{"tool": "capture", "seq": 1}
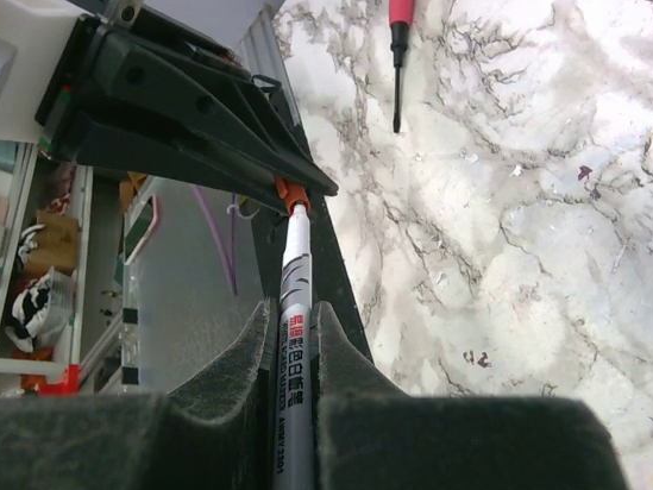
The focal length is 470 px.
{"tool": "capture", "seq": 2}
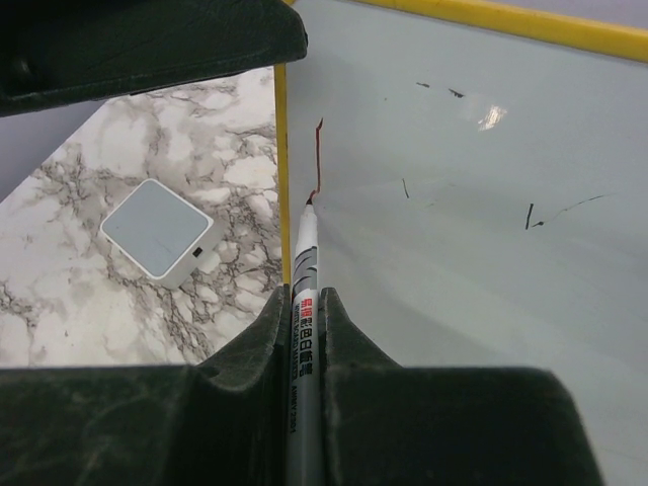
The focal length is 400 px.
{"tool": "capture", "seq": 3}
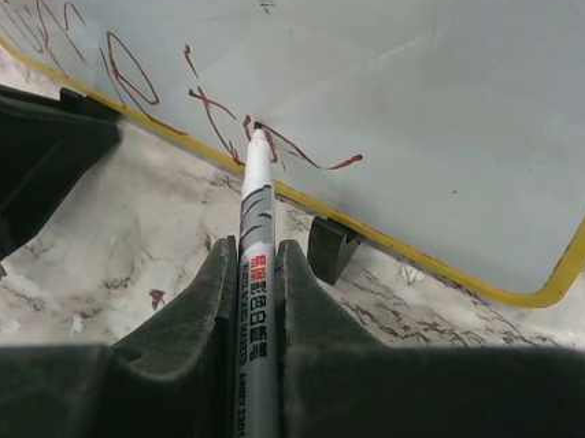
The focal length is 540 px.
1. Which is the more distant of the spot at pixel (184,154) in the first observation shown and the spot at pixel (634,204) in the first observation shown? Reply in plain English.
The spot at pixel (634,204) in the first observation shown, I'd say.
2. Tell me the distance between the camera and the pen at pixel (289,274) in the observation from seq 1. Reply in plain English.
15.2 centimetres, roughly.
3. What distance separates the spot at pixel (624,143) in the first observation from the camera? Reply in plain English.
Somewhere near 27.4 centimetres.
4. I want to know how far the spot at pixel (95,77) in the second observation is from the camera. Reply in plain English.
The depth is 10.3 centimetres.
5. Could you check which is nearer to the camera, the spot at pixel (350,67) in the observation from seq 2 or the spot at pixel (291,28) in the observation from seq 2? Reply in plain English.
The spot at pixel (291,28) in the observation from seq 2, by the look of it.
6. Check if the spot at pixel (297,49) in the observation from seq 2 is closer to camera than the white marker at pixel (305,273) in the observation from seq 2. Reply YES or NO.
YES
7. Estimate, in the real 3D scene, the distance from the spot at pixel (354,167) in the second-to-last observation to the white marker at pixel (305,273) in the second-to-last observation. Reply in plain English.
About 4.9 centimetres.
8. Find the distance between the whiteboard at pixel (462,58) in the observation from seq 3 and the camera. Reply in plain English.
It's roughly 12.1 centimetres from the lens.
